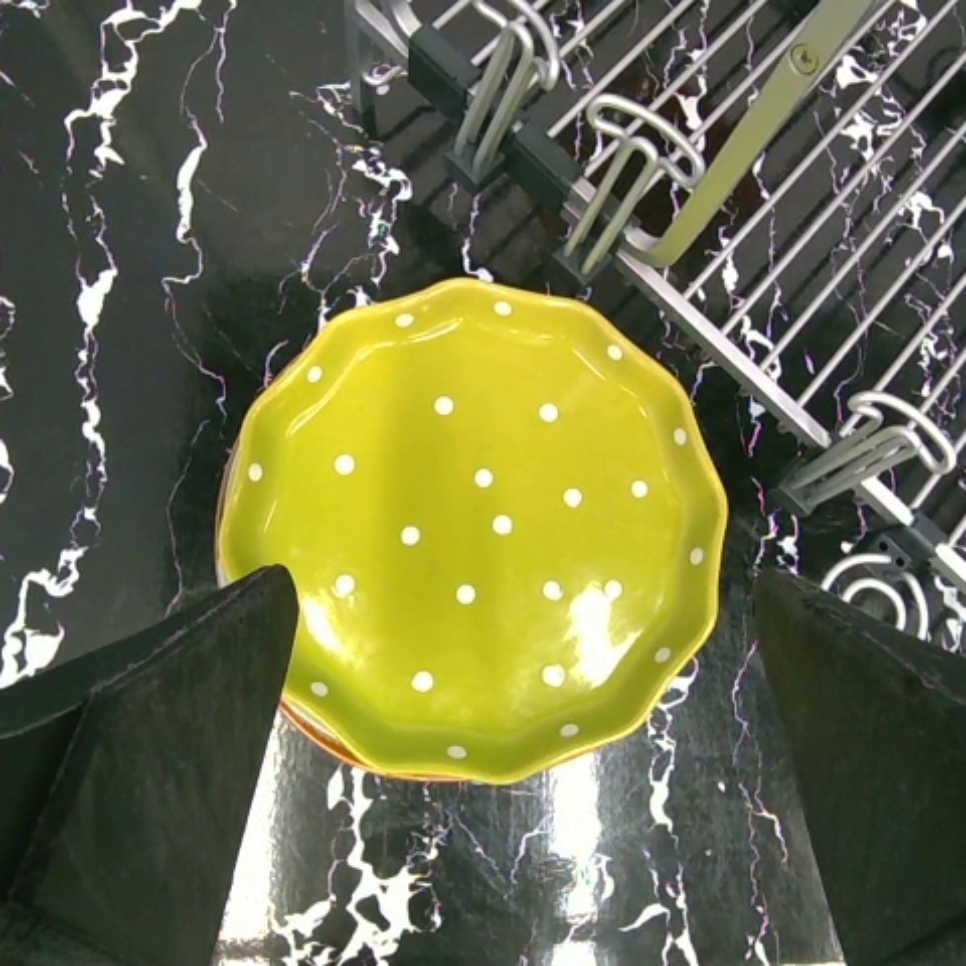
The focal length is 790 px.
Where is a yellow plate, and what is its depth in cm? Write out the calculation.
Position in the image: (477, 477)
Endpoints: (376, 304), (571, 755)
Apparent size = √((571 − 376)² + (755 − 304)²) = 491 px
Physical size ≈ 19.1 cm
Depth = focal length × physical size / apparent size = 790 × 19.1 / 491 = 30.7 cm
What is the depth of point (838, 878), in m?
0.112
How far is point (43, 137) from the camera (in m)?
0.359
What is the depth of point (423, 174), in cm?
38.6
